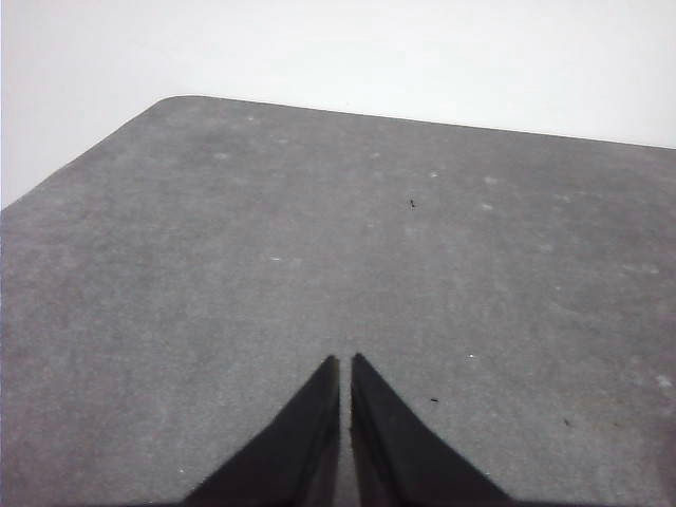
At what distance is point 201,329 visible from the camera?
0.303 metres

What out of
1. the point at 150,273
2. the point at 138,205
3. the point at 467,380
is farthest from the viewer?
the point at 138,205

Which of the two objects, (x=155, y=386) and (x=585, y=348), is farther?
(x=585, y=348)

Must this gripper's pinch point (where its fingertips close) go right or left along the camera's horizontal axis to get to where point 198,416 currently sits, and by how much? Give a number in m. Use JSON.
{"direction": "left", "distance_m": 0.077}

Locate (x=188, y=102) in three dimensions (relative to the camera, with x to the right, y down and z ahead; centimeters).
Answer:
(-22.3, -21.4, 68.2)

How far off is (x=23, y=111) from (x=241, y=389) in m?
0.689

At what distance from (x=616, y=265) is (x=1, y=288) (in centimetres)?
47.1

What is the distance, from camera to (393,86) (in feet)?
2.252

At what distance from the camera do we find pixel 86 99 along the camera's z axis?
28.03 inches

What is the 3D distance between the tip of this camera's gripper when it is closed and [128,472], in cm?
15.6

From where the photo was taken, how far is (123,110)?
0.719 metres

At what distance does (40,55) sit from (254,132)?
34.8cm

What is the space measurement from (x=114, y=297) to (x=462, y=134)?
0.519 m

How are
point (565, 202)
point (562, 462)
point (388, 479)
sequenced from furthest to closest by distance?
point (565, 202) > point (562, 462) > point (388, 479)

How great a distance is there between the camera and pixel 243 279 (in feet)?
1.149

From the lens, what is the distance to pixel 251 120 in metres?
0.646

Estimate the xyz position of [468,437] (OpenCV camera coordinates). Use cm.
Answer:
(6.5, 9.7, 25.4)

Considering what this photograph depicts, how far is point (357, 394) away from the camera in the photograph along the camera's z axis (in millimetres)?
100

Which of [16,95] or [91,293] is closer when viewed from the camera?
[91,293]

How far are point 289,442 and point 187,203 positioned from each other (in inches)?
15.33

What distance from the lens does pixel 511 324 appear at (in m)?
0.336

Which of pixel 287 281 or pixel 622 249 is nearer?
pixel 287 281

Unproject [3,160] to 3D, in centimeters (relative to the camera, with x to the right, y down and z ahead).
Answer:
(-54.5, -15.0, 76.5)

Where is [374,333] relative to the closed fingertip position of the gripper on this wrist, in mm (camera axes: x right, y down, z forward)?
(18, 22, 192)

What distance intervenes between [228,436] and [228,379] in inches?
1.47

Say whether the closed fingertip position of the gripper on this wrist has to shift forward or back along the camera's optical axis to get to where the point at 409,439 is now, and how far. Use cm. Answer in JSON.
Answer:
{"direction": "back", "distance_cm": 4.2}

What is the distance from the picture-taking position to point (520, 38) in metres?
0.645
